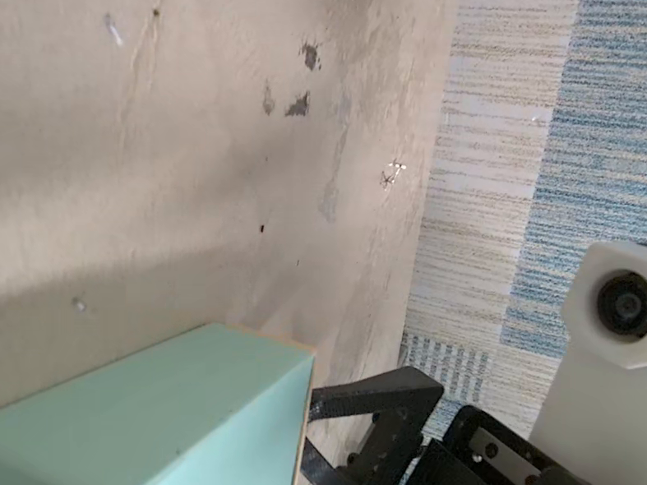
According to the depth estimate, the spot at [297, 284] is 23.7 centimetres from the camera.
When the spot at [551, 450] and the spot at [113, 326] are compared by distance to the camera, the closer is the spot at [113, 326].
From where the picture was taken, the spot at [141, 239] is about 12.9 centimetres away.
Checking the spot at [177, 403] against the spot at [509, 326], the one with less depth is the spot at [177, 403].
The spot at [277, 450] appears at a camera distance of 14.4 centimetres.
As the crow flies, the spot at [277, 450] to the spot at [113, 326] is 5.4 centimetres.
